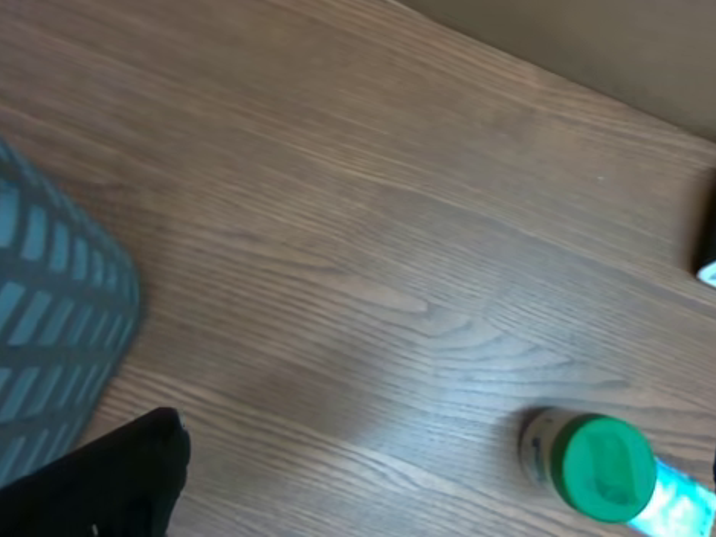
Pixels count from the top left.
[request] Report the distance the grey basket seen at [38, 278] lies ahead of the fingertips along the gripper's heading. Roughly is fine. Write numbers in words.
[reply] One hundred eleven millimetres
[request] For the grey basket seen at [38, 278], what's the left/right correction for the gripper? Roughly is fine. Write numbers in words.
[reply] One hundred sixty-four millimetres to the left
